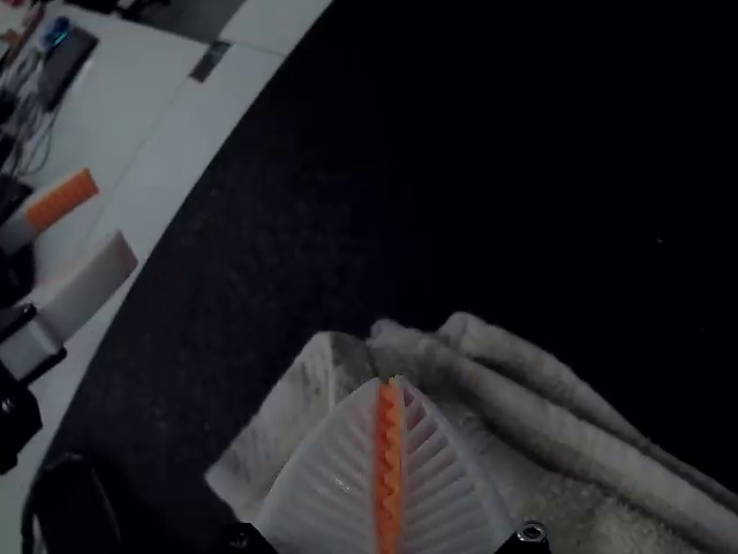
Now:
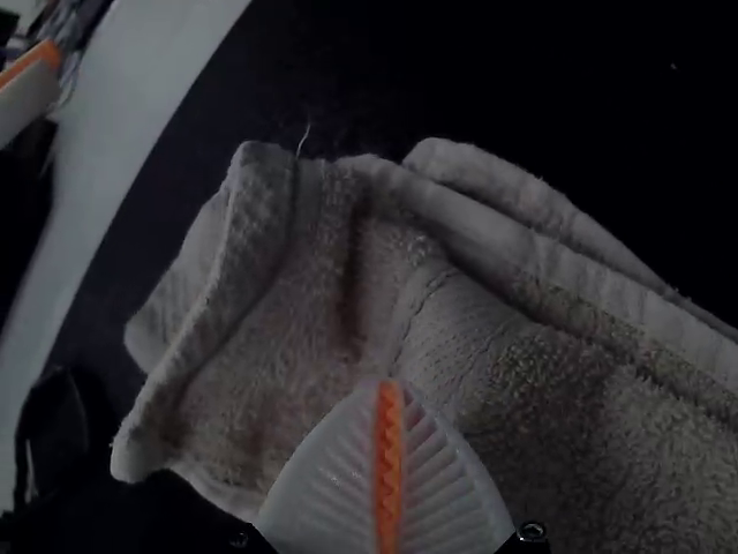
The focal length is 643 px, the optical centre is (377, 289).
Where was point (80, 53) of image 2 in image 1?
[52, 115]
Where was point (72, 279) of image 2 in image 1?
[68, 363]
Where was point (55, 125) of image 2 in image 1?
[30, 190]
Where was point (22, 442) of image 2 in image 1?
[29, 517]
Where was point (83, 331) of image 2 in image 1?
[92, 422]
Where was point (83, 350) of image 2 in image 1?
[94, 440]
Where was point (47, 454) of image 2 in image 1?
[60, 531]
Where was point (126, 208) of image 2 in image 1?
[129, 307]
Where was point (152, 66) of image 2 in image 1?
[138, 152]
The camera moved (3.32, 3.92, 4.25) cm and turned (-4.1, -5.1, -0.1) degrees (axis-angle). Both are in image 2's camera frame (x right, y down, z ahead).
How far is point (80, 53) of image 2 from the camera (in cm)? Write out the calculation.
Match in image 1: (52, 115)
Lens distortion: too large to triangulate
Depth by eye ≈ 98.9 cm
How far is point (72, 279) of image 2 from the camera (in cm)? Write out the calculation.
Match in image 1: (68, 363)
Lens distortion: too large to triangulate
Depth by eye ≈ 51.5 cm
